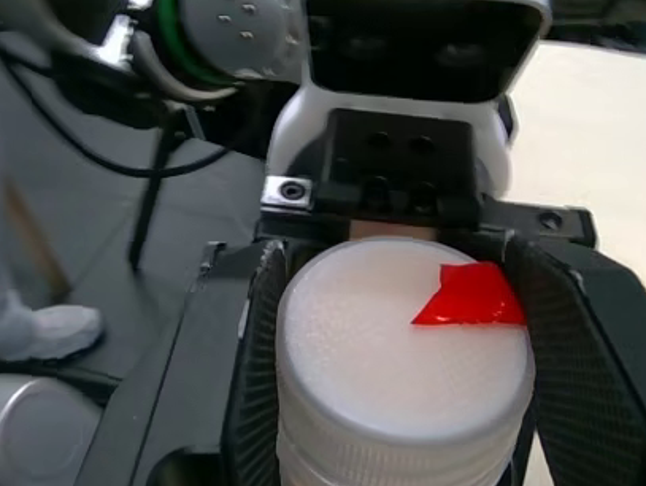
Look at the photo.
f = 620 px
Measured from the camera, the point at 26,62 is 12 in away.
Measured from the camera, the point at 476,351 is 4 in away.
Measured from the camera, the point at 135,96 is 12 in away.
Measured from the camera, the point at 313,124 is 6 in away.
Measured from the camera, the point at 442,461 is 3 in away.
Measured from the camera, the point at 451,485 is 3 in away.
